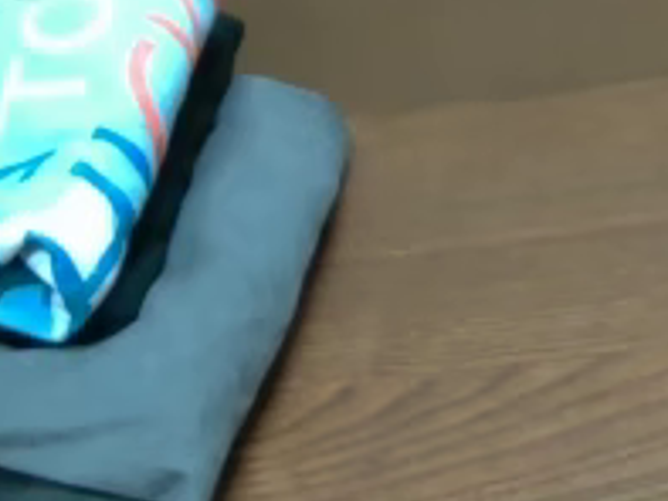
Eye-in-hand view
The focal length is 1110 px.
<question>Which is nearest the camera out of the surface at (629, 174) and the surface at (513, 401)?
A: the surface at (629, 174)
B: the surface at (513, 401)</question>
<answer>B</answer>
<question>Compute the depth of the surface at (520, 113) in camera coordinates.
A: 28 centimetres
B: 14 centimetres
C: 59 centimetres</question>
<answer>C</answer>
<question>Need depth of the surface at (639, 340) from the camera.
A: 18 centimetres
B: 40 centimetres
C: 8 centimetres</question>
<answer>B</answer>
